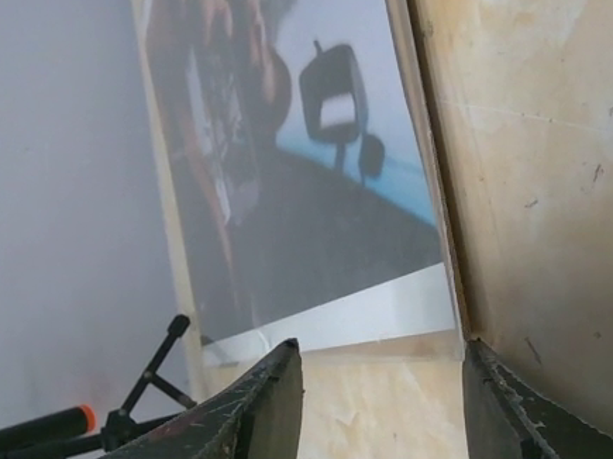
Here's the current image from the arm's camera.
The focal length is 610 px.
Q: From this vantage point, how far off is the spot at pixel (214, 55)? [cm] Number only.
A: 35.1
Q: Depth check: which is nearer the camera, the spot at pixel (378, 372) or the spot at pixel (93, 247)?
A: spot at pixel (378, 372)
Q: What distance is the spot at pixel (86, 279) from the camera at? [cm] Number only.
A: 69.8
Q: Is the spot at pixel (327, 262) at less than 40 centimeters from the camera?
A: Yep.
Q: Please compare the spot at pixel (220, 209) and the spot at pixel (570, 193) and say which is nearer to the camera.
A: spot at pixel (570, 193)
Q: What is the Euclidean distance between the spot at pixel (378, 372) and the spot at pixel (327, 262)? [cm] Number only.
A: 4.5
